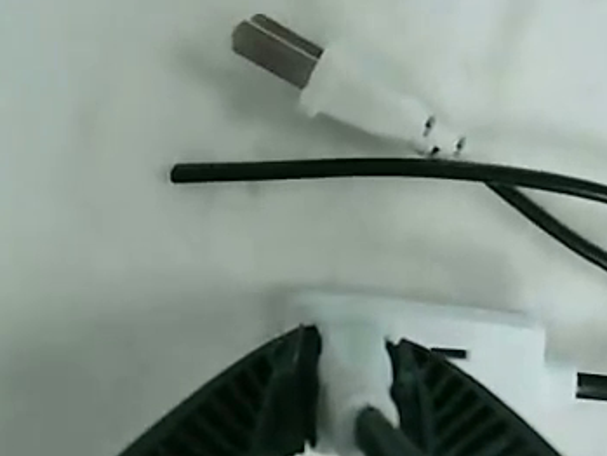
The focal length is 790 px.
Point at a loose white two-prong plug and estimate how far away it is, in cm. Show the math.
Position in the image: (348, 87)
Edges: (232, 48), (437, 116)
Apparent size = √((437 - 232)² + (116 - 48)²) = 216 px
Real size ≈ 4.6 cm
Distance = focal length × real size / apparent size = 790 × 4.6 / 216 = 16.8 cm
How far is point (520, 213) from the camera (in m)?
0.170
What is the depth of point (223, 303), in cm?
17.1
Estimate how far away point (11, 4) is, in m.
0.172
